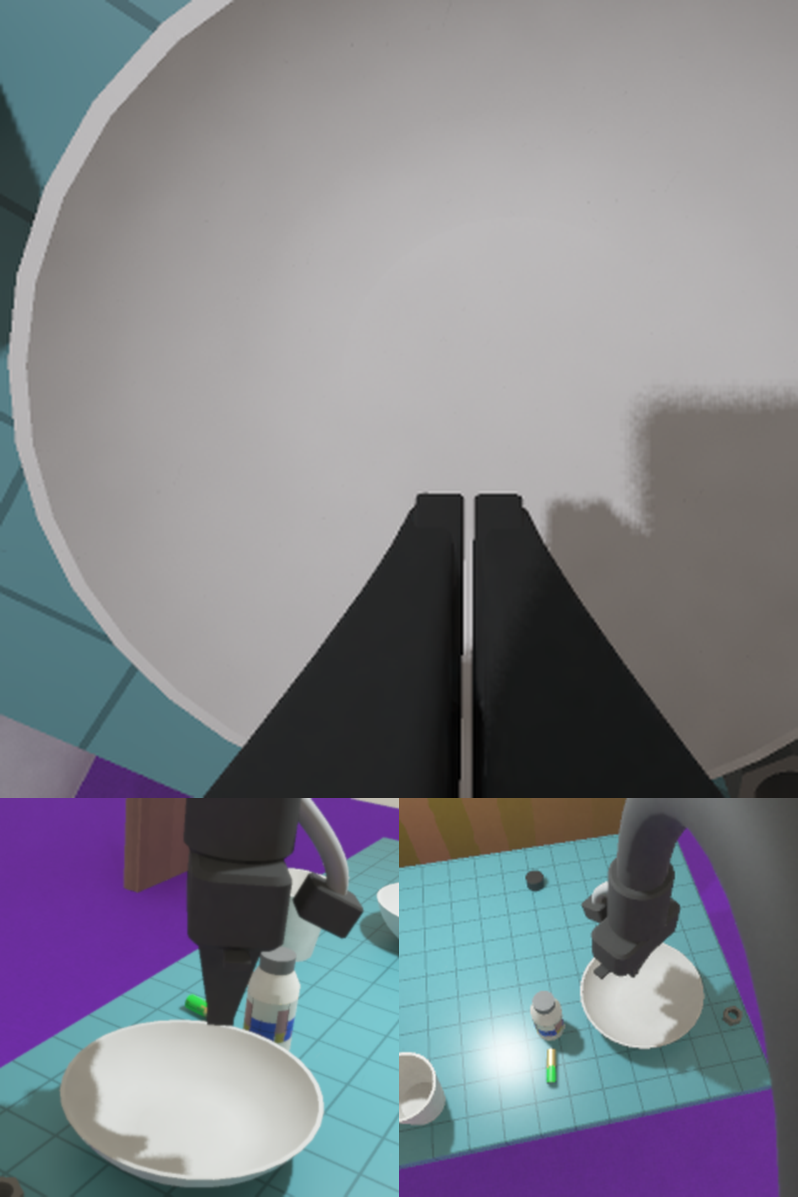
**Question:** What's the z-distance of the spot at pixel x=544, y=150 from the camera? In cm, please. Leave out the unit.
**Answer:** 15.1

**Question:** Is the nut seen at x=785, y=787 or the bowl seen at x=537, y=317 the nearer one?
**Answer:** bowl

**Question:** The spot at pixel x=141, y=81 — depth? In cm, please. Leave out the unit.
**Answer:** 11.9

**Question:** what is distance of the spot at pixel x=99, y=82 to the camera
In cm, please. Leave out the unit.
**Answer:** 15.9

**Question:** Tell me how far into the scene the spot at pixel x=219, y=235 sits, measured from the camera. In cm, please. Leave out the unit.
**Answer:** 15.3

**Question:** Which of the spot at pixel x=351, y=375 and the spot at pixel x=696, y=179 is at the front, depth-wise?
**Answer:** spot at pixel x=696, y=179

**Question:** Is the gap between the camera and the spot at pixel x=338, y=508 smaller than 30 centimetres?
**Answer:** yes

